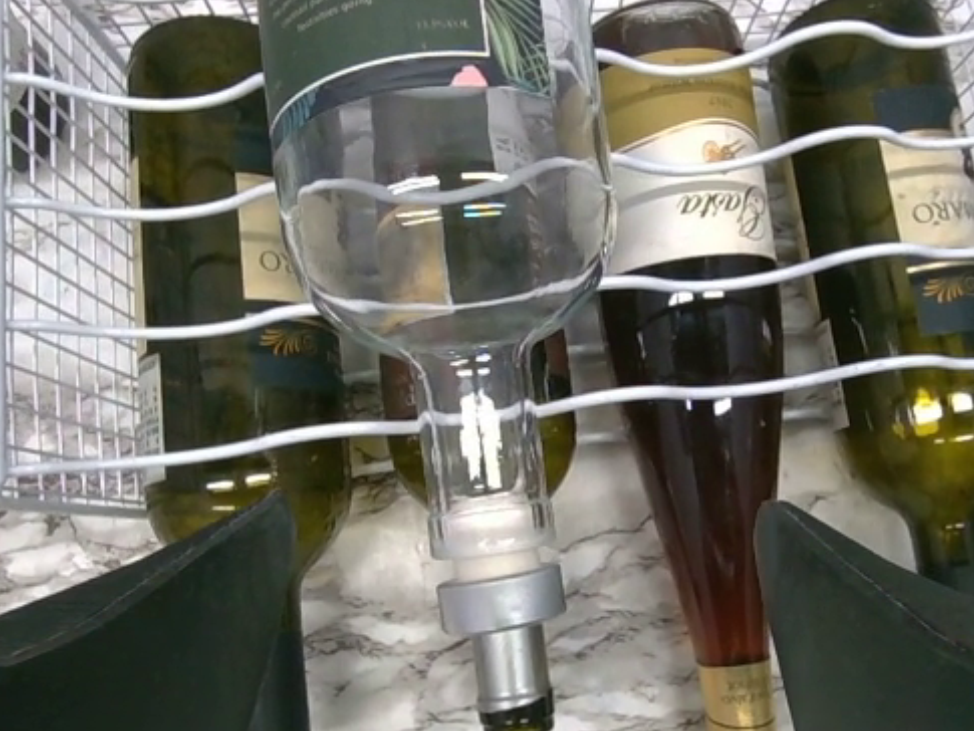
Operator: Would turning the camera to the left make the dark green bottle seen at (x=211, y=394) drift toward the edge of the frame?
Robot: no
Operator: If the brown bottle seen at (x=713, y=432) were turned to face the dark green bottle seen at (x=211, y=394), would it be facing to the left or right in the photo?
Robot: left
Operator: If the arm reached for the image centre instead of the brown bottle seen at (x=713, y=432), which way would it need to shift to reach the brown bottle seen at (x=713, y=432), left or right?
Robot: right
